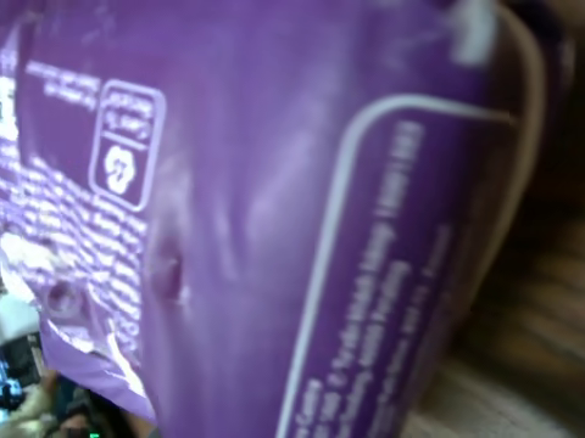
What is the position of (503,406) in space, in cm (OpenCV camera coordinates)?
(4.5, 4.0, 8.6)

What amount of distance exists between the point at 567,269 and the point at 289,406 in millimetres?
53

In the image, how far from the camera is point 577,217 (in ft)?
0.223

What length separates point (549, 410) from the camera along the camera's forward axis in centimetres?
7.9

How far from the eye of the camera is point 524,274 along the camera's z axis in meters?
0.076

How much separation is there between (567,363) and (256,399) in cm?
5.7

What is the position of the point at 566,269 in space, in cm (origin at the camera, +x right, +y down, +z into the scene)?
(4.8, 0.9, 7.1)

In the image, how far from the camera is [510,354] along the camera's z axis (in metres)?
0.082

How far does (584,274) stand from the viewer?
6.9cm

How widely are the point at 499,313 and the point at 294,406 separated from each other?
4.7 centimetres

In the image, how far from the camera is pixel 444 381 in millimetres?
96

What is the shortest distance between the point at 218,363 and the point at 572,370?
0.210 ft

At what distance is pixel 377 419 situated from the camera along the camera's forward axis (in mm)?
62

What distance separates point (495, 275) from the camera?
80 millimetres

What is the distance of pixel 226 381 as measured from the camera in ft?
0.210

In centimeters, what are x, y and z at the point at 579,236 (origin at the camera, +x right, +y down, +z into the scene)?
(4.8, 0.3, 6.8)
